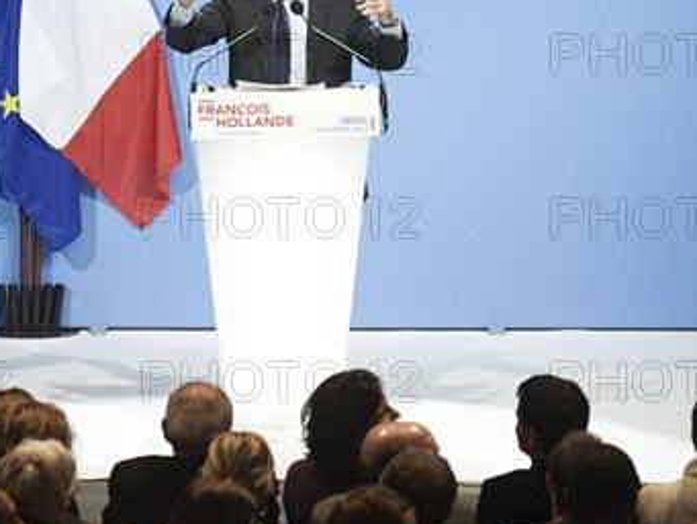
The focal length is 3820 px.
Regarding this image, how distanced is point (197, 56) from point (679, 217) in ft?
8.40

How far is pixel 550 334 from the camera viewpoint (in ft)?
62.0

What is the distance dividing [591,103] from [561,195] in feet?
1.60

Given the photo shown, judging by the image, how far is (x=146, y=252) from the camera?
1911cm

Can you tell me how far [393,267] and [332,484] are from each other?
10.3 m

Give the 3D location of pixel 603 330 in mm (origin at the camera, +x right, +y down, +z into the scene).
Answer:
(1280, 343, 19111)

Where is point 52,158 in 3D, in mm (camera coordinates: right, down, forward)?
(-1448, -504, 18639)

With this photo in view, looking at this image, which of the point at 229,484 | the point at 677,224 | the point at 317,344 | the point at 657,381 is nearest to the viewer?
the point at 229,484

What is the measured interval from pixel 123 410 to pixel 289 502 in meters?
5.54

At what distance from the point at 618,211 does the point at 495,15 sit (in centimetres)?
116

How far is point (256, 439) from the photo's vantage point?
310 inches

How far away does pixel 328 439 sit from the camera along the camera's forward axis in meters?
8.94

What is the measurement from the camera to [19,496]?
24.2 feet

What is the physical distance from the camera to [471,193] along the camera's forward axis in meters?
19.0

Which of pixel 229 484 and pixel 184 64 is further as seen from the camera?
pixel 184 64

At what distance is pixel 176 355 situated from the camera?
56.8 ft

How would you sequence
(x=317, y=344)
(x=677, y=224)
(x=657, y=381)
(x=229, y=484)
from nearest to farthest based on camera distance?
(x=229, y=484)
(x=317, y=344)
(x=657, y=381)
(x=677, y=224)

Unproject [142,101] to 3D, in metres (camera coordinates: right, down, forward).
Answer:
(-1.01, -0.78, 18.66)

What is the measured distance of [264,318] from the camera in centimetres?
1255

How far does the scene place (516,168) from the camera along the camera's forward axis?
19.0m

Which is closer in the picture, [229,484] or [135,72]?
[229,484]

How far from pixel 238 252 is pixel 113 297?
6.68m

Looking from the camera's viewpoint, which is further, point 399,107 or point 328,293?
point 399,107
